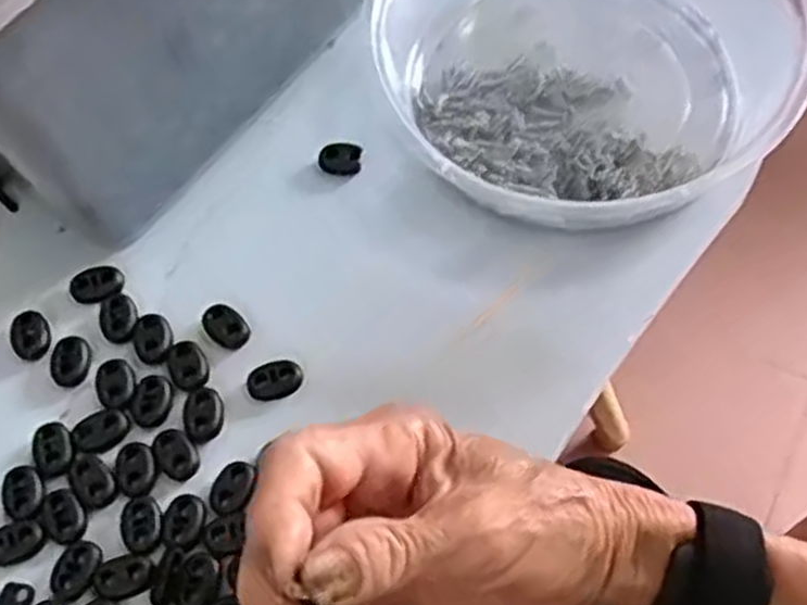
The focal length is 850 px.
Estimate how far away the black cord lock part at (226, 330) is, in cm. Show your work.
Opposite edges: (206, 309), (244, 345)
Real size ≈ 2.1 cm
Size in pixels = √((244 − 206)² + (345 − 309)²) = 52 px
Distance from the camera = focal length × real size / size in pixels = 850 × 2.1 / 52 = 34.3 cm
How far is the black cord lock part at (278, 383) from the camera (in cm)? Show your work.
Opposite edges: (246, 380), (303, 380)
Real size ≈ 2.3 cm
Size in pixels = 303 − 246 = 57 px
Distance from the camera = focal length × real size / size in pixels = 850 × 2.3 / 57 = 34.3 cm
